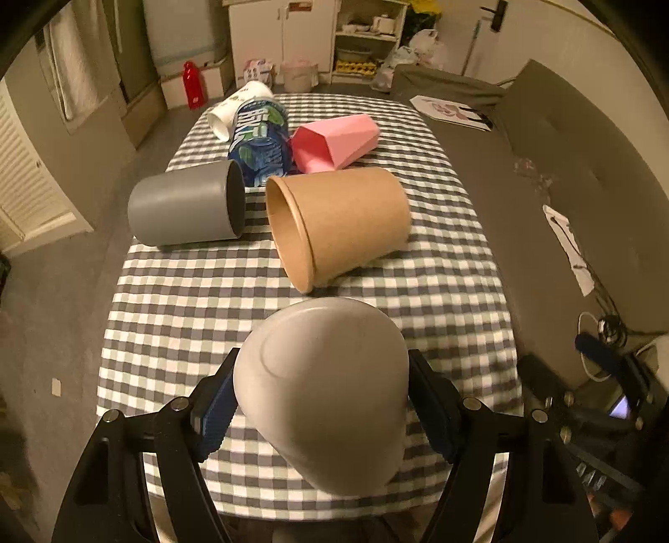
in camera coordinates (x forward, y right, z down), what is the position of the red bottle? use inches.
(45.8, -34.6, -53.0)
Where would the brown paper cup be in the camera's coordinate system (x forward, y right, z down)? Give x, y, z in inches.
(5.9, 0.1, -1.5)
